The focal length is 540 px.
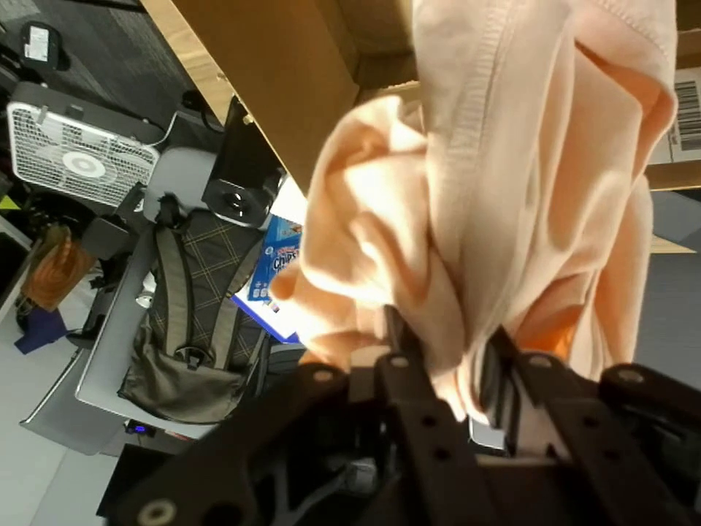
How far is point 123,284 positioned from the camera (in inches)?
59.23

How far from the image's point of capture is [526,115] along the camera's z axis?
0.468 ft

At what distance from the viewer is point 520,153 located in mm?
143

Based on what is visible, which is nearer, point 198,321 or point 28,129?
point 198,321

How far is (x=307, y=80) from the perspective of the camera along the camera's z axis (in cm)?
53.9

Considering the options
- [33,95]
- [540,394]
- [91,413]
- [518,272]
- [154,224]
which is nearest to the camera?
[540,394]

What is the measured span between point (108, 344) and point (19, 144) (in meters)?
1.034

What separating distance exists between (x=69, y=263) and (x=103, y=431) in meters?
0.847

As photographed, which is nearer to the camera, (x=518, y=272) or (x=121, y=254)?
(x=518, y=272)

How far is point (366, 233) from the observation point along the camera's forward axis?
15.7 centimetres

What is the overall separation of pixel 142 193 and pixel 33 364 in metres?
2.225

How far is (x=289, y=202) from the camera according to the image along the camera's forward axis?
0.767m

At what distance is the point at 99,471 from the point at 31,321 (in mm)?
1074

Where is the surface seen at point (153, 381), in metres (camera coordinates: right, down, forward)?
(-0.553, 0.333, 1.491)

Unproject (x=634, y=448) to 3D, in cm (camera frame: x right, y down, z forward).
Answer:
(4.8, 3.1, 9.1)

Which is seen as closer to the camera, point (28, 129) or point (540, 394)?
point (540, 394)

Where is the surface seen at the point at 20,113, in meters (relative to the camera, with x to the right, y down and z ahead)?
(-1.139, -0.516, 1.834)

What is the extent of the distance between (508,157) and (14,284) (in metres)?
2.914

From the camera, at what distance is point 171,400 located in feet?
4.913

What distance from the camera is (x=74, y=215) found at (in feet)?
8.412

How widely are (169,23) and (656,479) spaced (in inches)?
30.50

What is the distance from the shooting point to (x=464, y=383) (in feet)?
0.498

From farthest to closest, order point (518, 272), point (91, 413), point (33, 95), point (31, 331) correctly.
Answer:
point (31, 331), point (91, 413), point (33, 95), point (518, 272)
